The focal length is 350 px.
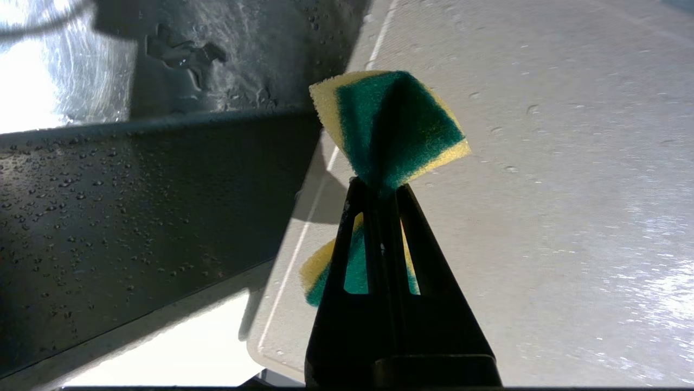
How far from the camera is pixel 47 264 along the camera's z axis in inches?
7.75

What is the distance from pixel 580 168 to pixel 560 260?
0.157ft

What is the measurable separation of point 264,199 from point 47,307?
0.153 metres

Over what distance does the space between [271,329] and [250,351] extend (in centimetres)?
2.3

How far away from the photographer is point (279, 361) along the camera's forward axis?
220mm

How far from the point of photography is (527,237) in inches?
7.03

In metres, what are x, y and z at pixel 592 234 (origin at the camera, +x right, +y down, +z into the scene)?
(0.121, 0.017, 0.172)

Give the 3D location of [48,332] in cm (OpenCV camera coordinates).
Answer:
(-14.3, 6.3, 16.8)

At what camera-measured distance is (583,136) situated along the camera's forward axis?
16.0 centimetres

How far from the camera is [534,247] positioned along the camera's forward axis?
0.179 m

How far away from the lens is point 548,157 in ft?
0.543

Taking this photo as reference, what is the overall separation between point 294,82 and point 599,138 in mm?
336

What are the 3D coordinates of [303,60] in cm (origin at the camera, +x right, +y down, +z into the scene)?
(-5.2, -16.6, 41.9)

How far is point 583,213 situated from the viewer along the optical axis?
17.0 centimetres

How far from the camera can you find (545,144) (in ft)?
0.539

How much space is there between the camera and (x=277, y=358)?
0.719ft
